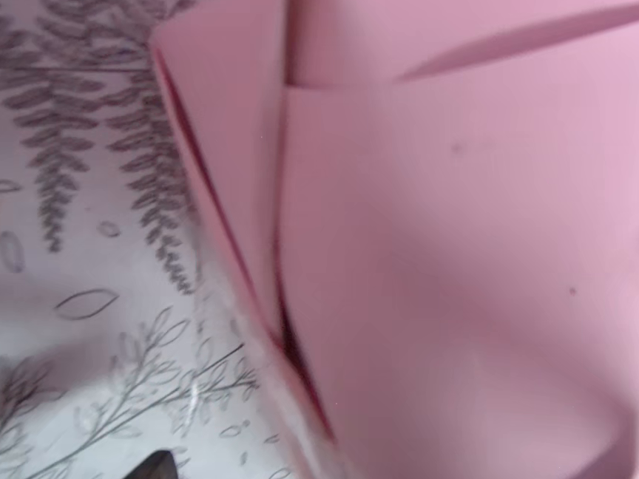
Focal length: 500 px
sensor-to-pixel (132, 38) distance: 10.8cm.
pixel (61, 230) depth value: 11.2cm.
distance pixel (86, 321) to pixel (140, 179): 3.0cm.
